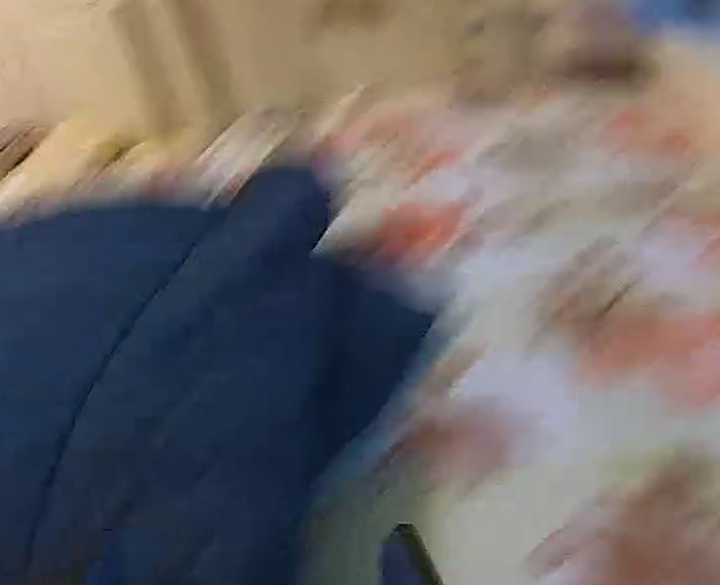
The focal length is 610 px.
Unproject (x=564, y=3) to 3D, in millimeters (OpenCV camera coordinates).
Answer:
(214, -294, 546)

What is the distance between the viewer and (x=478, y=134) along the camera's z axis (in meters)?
0.520

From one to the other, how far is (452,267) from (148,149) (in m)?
1.136

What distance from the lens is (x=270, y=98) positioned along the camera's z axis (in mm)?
1349

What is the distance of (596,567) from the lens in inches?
6.74

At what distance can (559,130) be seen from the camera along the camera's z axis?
0.504 m

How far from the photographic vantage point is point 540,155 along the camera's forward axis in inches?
18.14

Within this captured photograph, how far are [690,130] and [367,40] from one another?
3.036 ft

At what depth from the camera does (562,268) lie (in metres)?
0.318

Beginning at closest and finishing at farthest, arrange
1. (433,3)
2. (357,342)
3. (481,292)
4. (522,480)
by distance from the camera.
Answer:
1. (522,480)
2. (357,342)
3. (481,292)
4. (433,3)

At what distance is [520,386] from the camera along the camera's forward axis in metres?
0.248

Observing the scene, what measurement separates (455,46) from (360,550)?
1.248 meters

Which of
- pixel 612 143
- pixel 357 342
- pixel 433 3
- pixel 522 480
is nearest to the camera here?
pixel 522 480

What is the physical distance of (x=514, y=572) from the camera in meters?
0.176

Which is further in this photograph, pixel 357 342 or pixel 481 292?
pixel 481 292

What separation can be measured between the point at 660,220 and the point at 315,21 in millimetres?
1087

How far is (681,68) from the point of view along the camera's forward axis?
1.647 feet

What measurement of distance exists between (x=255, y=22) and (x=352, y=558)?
4.218ft

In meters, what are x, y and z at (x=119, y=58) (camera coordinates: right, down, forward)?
(-0.524, -0.559, 1.268)

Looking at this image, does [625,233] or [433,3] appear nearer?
[625,233]

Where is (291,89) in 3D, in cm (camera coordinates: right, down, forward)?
(-14.1, -46.3, 133.4)

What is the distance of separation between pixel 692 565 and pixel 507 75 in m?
0.936

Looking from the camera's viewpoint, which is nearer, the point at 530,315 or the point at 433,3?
the point at 530,315
